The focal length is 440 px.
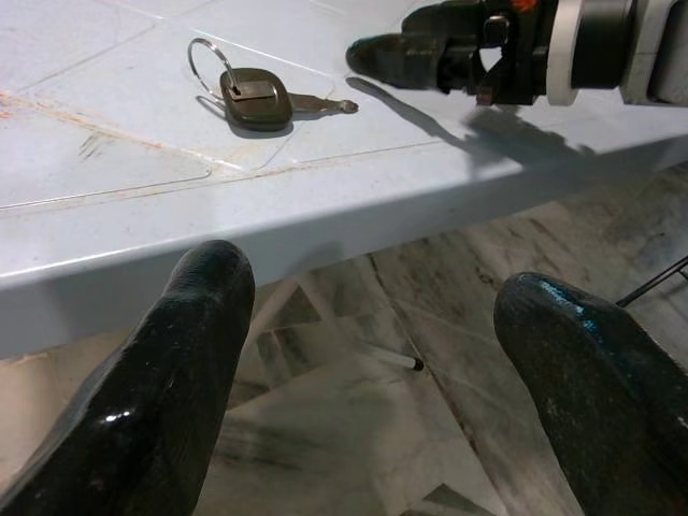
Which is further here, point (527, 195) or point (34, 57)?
point (527, 195)

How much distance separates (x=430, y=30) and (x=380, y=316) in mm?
839

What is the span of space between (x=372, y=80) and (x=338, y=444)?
2.480 feet

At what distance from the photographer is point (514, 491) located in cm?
86.0

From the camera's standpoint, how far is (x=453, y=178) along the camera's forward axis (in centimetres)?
22.5

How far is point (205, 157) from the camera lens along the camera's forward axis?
188 millimetres

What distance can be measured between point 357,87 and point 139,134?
130 millimetres

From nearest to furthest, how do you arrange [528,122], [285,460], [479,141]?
[479,141], [528,122], [285,460]

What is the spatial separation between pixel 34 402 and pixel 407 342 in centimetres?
75.2

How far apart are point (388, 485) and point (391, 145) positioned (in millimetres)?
785

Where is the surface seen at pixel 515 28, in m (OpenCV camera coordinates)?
(0.080, -0.106, 0.203)

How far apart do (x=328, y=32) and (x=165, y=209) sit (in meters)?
0.206

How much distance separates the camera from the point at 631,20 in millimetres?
187

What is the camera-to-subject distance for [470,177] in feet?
0.751

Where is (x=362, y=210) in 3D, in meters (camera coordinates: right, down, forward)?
(0.008, -0.020, 0.201)

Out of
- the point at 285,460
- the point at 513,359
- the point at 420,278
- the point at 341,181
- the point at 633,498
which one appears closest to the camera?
the point at 633,498

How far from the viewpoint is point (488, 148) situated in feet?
0.822

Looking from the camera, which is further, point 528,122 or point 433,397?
point 433,397

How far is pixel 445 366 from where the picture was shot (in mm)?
985

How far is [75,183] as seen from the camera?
0.535ft

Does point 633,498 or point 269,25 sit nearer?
point 633,498

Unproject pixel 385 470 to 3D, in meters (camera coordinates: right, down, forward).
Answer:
(0.077, 0.421, 0.842)

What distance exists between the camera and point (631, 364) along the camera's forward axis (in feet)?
0.206
